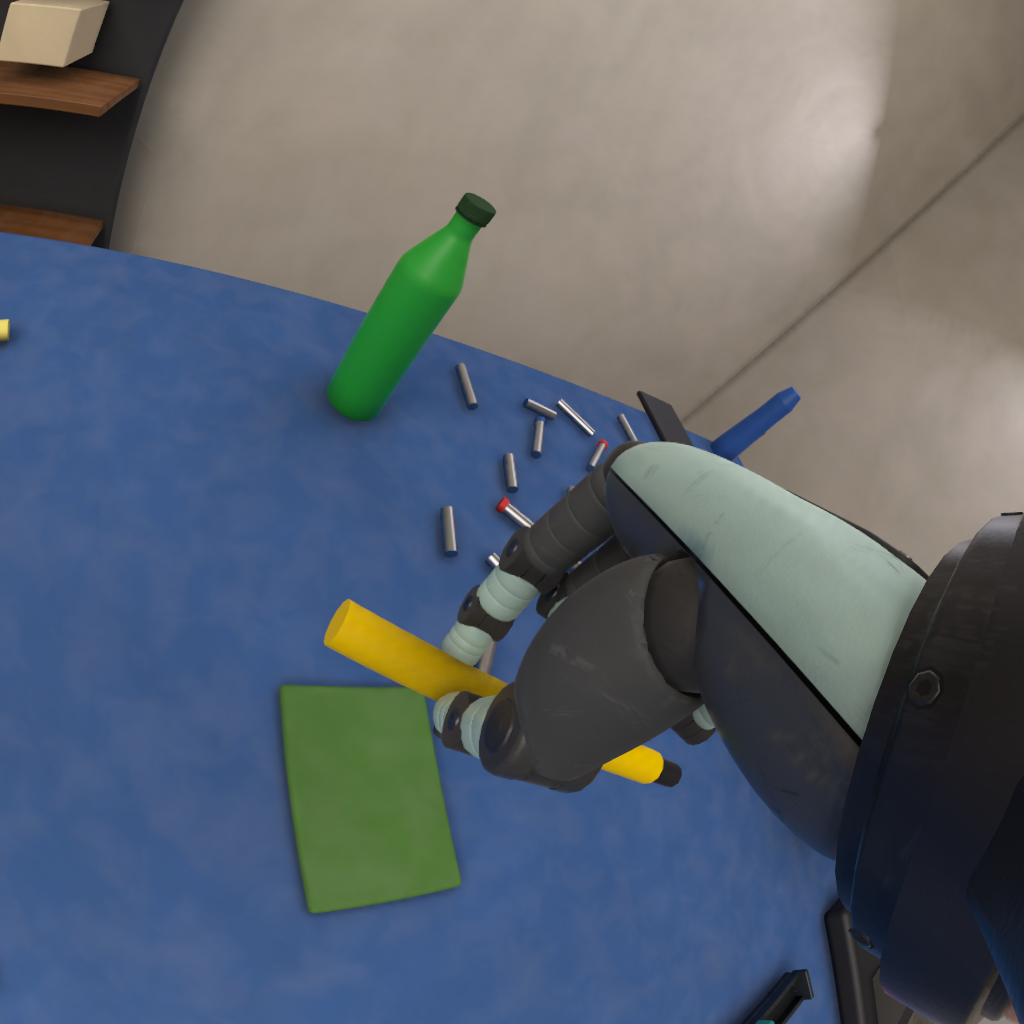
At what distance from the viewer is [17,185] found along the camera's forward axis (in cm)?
69.9

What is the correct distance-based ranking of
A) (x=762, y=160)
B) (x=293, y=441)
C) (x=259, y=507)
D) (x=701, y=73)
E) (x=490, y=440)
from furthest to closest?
(x=762, y=160) > (x=701, y=73) > (x=490, y=440) > (x=293, y=441) > (x=259, y=507)

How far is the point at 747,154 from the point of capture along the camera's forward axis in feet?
4.59

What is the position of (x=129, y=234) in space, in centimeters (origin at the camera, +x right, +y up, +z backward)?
(-113.7, 82.5, -110.6)

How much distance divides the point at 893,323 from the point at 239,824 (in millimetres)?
2704

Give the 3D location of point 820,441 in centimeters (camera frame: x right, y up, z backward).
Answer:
(143.4, 32.8, -212.7)

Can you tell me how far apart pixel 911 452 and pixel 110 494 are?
8.207ft

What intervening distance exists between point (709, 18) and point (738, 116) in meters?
0.38

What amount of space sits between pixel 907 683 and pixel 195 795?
40.1cm

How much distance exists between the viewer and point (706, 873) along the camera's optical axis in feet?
1.64

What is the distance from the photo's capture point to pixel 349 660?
0.42 metres

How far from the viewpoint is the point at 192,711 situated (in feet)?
1.03

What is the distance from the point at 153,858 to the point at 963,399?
2.61 m

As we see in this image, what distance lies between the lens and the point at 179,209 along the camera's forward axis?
1117mm

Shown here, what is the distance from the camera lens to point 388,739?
0.39 m

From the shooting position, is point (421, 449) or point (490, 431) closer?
point (421, 449)

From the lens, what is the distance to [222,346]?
20.05 inches

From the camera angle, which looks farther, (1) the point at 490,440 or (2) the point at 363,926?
(1) the point at 490,440

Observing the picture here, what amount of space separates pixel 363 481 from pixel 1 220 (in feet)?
4.32

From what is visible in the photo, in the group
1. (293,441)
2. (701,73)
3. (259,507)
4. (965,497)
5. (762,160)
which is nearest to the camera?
(259,507)

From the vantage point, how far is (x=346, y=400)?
21.59 inches

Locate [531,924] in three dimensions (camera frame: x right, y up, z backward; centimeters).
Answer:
(1.7, -36.4, -36.2)
